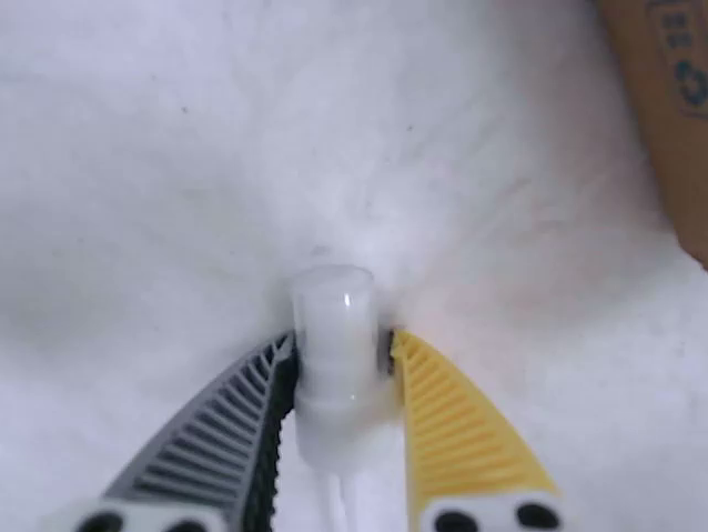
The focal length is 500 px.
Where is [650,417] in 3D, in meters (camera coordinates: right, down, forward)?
(0.078, 0.040, 0.132)

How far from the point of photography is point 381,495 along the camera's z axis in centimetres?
13.8

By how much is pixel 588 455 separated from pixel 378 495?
58 mm

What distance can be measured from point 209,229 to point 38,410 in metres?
0.07

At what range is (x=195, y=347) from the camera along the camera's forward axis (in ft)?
0.40

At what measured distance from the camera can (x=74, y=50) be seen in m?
0.10

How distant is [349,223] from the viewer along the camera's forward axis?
0.11m

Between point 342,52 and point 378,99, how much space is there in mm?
12

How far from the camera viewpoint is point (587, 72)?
104mm

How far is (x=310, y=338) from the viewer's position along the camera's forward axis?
0.355 ft

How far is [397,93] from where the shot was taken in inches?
4.09

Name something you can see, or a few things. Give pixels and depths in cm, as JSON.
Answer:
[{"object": "cardboard box", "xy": [665, 111], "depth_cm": 9.4}]

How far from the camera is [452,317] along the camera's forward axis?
0.12 m

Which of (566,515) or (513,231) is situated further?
(513,231)

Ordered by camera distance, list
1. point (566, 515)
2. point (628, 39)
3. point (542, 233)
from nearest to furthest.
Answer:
1. point (566, 515)
2. point (628, 39)
3. point (542, 233)

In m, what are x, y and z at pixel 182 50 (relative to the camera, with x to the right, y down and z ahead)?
(-0.034, -0.043, 0.100)

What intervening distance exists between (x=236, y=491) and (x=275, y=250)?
52 mm
